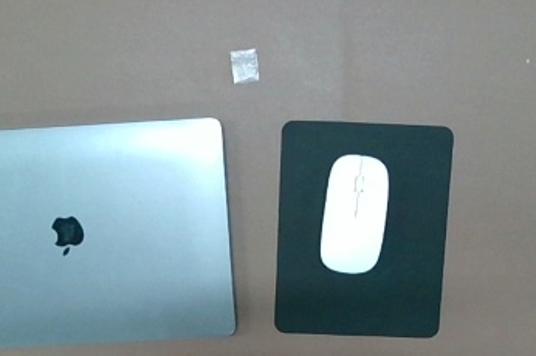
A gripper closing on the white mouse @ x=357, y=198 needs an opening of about 0.06 meters.
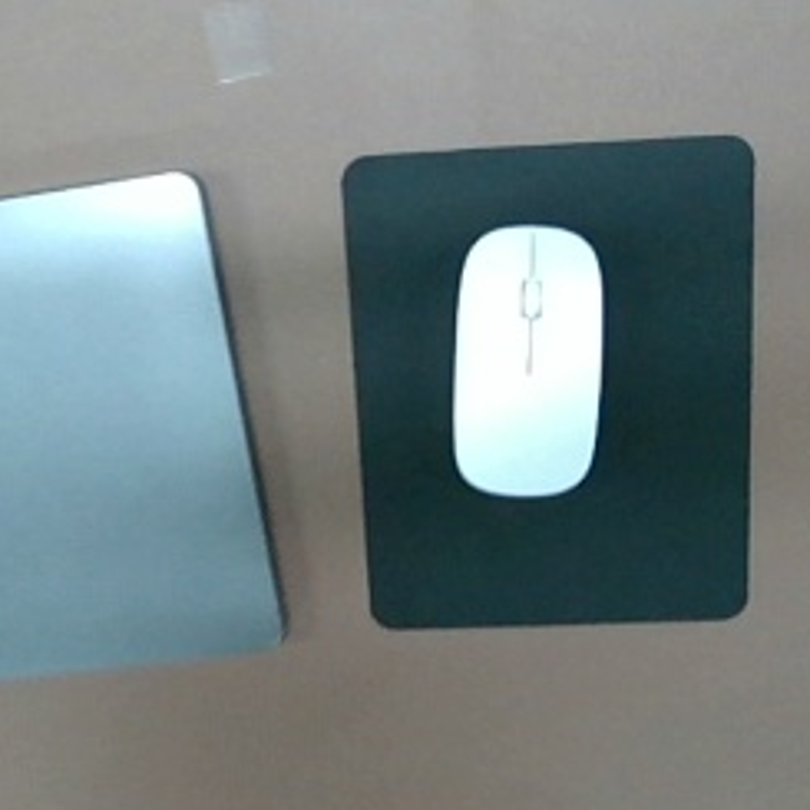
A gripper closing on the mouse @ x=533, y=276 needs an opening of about 0.06 meters.
